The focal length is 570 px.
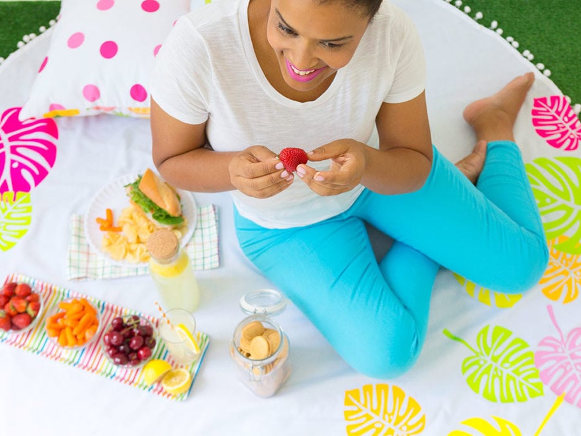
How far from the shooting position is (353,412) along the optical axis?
1.20 meters

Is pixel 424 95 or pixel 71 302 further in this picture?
pixel 71 302

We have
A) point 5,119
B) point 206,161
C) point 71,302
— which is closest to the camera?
point 206,161

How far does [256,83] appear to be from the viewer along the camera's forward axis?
93 cm

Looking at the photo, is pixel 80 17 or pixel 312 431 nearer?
pixel 312 431

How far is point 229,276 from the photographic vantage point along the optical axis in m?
1.36

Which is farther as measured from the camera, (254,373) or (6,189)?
(6,189)

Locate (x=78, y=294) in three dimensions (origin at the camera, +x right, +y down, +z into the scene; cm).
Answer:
(-50, 18, 132)

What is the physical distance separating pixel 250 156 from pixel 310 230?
359 mm

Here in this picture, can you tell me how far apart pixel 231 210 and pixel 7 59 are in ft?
2.73

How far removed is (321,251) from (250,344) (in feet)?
0.80

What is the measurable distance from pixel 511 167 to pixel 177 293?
85 cm

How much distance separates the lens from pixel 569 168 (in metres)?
1.52

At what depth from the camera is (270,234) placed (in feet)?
4.04

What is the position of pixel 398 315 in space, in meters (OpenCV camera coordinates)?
(0.22, 0.20, 1.18)

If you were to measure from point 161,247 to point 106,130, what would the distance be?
1.93 ft

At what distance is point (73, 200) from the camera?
1436 mm

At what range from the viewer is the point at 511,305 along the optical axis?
133cm

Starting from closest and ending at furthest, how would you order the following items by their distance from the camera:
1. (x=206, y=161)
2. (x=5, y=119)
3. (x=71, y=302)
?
(x=206, y=161)
(x=71, y=302)
(x=5, y=119)

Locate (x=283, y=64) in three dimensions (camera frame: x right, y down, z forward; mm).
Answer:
(-10, -227, 842)

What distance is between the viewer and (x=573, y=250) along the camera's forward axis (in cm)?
140

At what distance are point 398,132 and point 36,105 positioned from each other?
0.93 m

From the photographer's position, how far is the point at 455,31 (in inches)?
68.1
